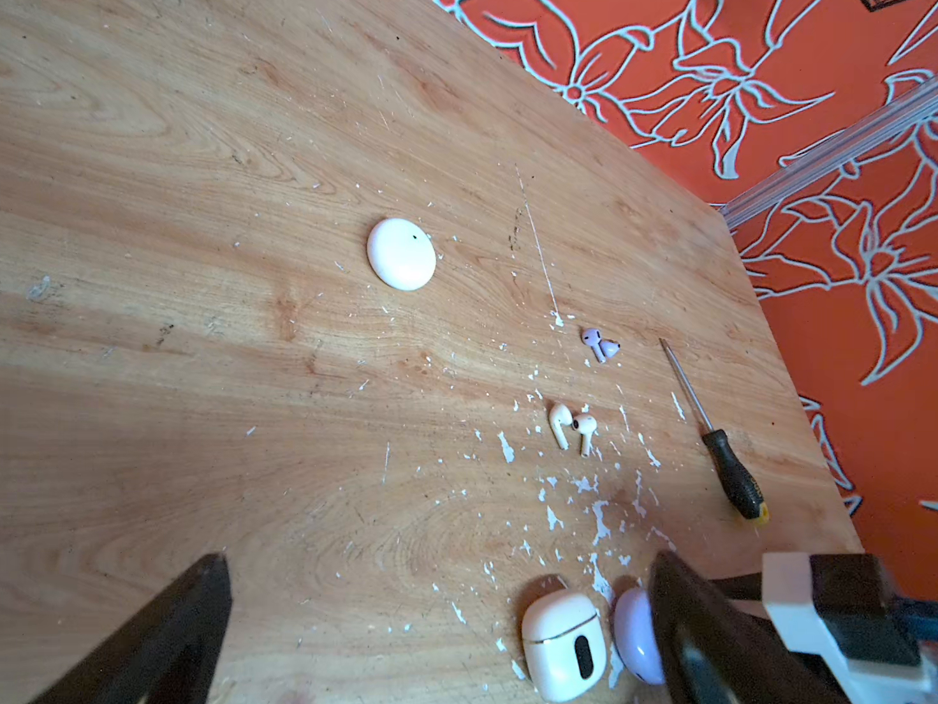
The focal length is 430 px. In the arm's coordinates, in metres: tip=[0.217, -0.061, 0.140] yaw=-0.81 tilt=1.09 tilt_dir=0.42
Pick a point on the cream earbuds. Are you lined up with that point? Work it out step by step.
Cream earbuds: pixel (562, 418)
Going straight down, the gripper lands at: (270, 586)
Error right in the image ≈ 0.197 m
Error up in the image ≈ 0.105 m
Image right, in the arm's axes = (cos(yaw), sin(yaw)) = (cos(-0.81), sin(-0.81)) = (0.689, -0.724)
Image up, in the arm's axes = (-sin(yaw), cos(yaw)) = (0.724, 0.689)
Move = error right × image right + error up × image up = 0.197 × (0.689, -0.724) + 0.105 × (0.724, 0.689) = (0.212, -0.070) m
Goal = tip + move = (0.217, -0.061) + (0.212, -0.070) = (0.429, -0.131) m
Length of the move = √(0.212² + (-0.070)²) = 0.223 m
Lined up (within 0.02 m)? 0.223 ≥ 0.02, so no
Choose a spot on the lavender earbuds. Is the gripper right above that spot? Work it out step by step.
Lavender earbuds: pixel (601, 342)
Going straight down, the gripper lands at: (270, 586)
Error right in the image ≈ 0.271 m
Error up in the image ≈ 0.188 m
Image right, in the arm's axes = (cos(yaw), sin(yaw)) = (cos(-0.81), sin(-0.81)) = (0.689, -0.724)
Image up, in the arm's axes = (-sin(yaw), cos(yaw)) = (0.724, 0.689)
Move = error right × image right + error up × image up = 0.271 × (0.689, -0.724) + 0.188 × (0.724, 0.689) = (0.323, -0.067) m
Goal = tip + move = (0.217, -0.061) + (0.323, -0.067) = (0.540, -0.128) m
Length of the move = √(0.323² + (-0.067)²) = 0.330 m
Lined up (within 0.02 m)? 0.330 ≥ 0.02, so no
